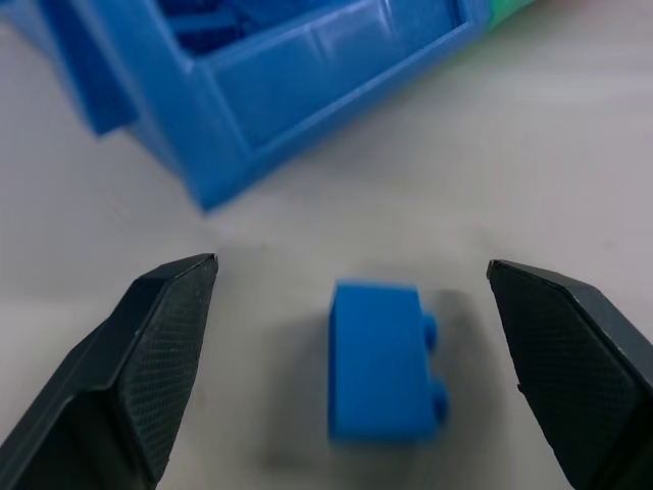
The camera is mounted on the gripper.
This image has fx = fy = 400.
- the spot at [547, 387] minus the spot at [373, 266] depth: -4.1 cm.
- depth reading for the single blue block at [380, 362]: 8.3 cm.
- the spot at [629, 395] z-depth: 5.8 cm.
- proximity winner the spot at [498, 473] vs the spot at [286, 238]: The spot at [498, 473].
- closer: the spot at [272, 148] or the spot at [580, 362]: The spot at [580, 362].
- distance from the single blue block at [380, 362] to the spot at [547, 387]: 3.2 cm.
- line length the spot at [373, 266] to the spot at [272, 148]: 4.6 cm.
